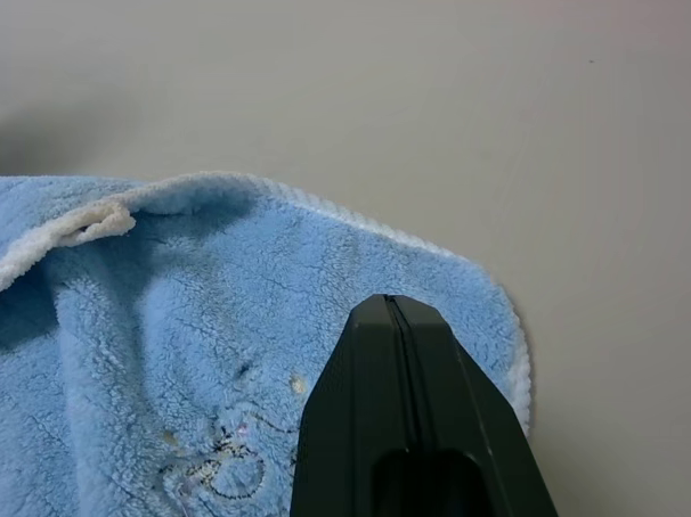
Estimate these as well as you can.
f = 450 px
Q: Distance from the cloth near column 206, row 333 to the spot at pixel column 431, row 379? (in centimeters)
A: 8.7 centimeters
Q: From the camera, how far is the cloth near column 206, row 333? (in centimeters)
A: 13.4 centimeters
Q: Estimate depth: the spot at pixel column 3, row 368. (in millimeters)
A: 130 millimeters
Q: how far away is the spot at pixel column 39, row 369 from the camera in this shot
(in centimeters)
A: 13.0 centimeters
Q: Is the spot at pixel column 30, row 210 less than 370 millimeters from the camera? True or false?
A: true
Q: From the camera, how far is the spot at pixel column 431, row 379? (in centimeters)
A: 6.6 centimeters
